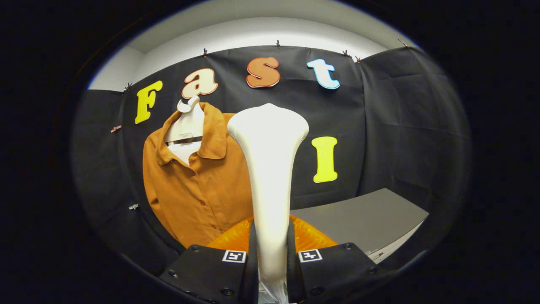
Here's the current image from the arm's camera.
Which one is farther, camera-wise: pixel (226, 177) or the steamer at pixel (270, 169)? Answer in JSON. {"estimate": "pixel (226, 177)"}
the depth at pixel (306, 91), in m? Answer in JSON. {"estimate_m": 0.684}
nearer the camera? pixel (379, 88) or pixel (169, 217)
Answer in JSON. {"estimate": "pixel (169, 217)"}
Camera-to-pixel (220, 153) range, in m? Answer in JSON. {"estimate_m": 0.292}
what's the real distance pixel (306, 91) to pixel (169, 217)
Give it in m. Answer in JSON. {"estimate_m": 0.910}
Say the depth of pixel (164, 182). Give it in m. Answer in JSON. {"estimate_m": 0.294}
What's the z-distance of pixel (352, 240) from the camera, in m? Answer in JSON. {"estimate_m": 0.256}
